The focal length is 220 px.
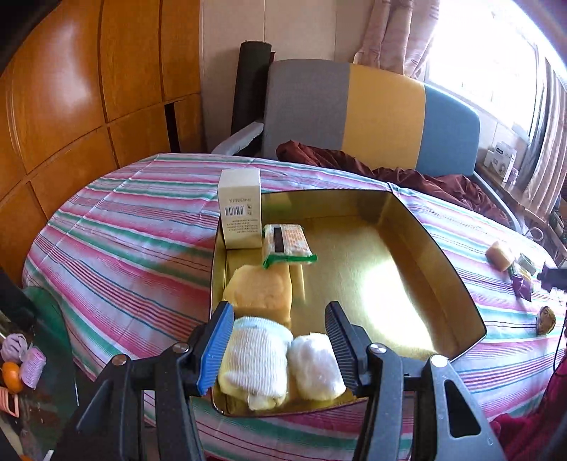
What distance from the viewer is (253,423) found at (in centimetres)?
14.5

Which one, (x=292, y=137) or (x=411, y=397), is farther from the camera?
(x=292, y=137)

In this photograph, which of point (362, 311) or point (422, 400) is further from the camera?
point (362, 311)

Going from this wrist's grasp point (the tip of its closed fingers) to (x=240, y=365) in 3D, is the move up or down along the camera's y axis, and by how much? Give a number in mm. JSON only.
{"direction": "down", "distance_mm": 54}

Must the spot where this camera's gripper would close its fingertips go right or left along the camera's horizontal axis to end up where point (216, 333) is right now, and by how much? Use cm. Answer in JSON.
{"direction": "left", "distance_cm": 2.7}

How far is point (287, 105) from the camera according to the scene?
850 millimetres

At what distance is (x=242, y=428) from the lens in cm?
14.1

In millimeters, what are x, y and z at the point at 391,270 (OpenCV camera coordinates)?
(156, 31, 273)

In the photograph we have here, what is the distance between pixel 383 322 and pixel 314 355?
0.113 metres

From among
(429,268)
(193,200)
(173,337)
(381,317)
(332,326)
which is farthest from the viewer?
(193,200)

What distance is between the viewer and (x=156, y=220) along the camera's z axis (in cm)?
35.0

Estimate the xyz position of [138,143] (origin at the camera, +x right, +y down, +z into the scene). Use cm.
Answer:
(-62.4, -46.3, 73.8)

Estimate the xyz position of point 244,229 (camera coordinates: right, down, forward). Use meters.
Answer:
(-0.043, -0.023, 0.276)

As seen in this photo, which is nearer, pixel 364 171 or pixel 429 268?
pixel 429 268

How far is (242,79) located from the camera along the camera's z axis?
0.862m

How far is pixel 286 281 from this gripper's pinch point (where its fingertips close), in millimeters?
85

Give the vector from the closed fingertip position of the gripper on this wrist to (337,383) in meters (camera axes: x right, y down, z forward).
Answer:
(0.044, 0.065, 0.004)

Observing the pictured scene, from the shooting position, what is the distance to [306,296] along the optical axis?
0.246m

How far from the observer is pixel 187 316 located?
0.223 meters

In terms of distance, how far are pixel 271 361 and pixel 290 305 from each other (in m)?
0.062

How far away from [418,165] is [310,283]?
3.123 feet

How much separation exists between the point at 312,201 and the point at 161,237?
0.250 metres

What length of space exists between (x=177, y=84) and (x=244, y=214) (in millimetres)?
1127

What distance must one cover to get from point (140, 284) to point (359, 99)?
1.025m

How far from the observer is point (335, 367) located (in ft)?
0.470

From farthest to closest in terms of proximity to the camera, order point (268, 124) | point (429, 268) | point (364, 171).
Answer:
1. point (268, 124)
2. point (364, 171)
3. point (429, 268)

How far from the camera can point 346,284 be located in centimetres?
25.8
